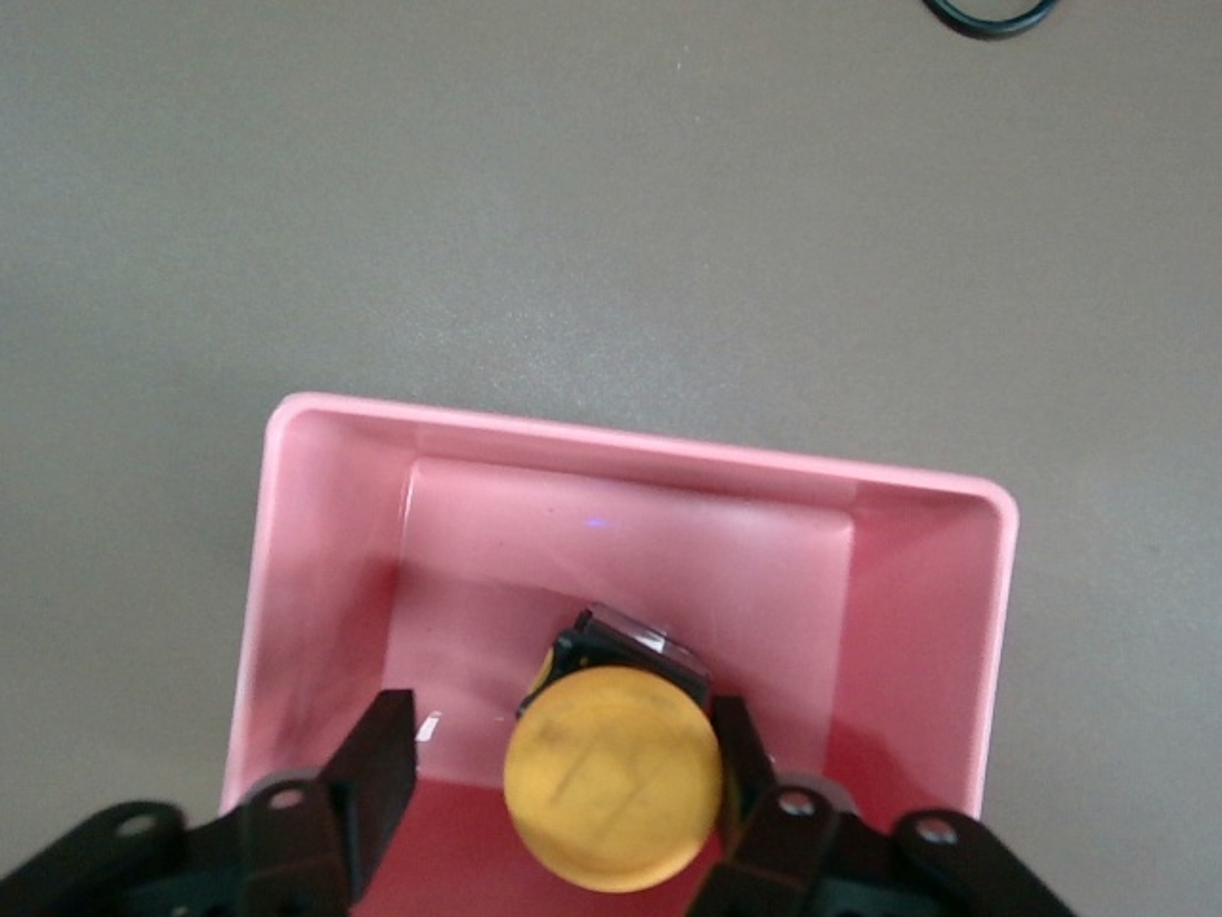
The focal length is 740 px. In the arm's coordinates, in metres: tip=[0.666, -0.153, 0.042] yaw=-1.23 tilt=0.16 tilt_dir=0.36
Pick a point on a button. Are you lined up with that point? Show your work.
Button: at (611, 772)
Going straight down, the gripper lands at: (567, 730)
Gap right in the picture ≈ 0.010 m
Gap up in the picture ≈ 0.005 m (measured parallel to the ground, though from here the point appears below the landing spot)
Picture right, in the arm's axes = (cos(yaw), sin(yaw)) = (cos(-1.23), sin(-1.23)) = (0.334, -0.942)
Picture up, in the arm's axes = (-sin(yaw), cos(yaw)) = (0.942, 0.334)
Move = gap right · picture right + gap up · picture up = 0.010 · (0.334, -0.942) + 0.005 · (0.942, 0.334) = (0.008, -0.008) m
Goal = tip + move = (0.666, -0.153) + (0.008, -0.008) = (0.674, -0.161) m
Distance to move = √(0.008² + (-0.008)²) = 0.011 m
Lined up (within 0.02 m)? 0.011 < 0.02, so yes
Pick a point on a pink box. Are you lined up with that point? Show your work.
Pink box: at (631, 449)
Going straight down, the gripper lands at: (567, 730)
Gap right in the picture ≈ 0.014 m
Gap up in the picture ≈ 0.061 m
Picture right, in the arm's axes = (cos(yaw), sin(yaw)) = (cos(-1.23), sin(-1.23)) = (0.334, -0.942)
Picture up, in the arm's axes = (-sin(yaw), cos(yaw)) = (0.942, 0.334)
Move = gap right · picture right + gap up · picture up = 0.014 · (0.334, -0.942) + 0.061 · (0.942, 0.334) = (0.062, 0.007) m
Goal = tip + move = (0.666, -0.153) + (0.062, 0.007) = (0.728, -0.146) m
Distance to move = √(0.062² + 0.007²) = 0.062 m
Lined up (within 0.02 m)? 0.062 ≥ 0.02, so no
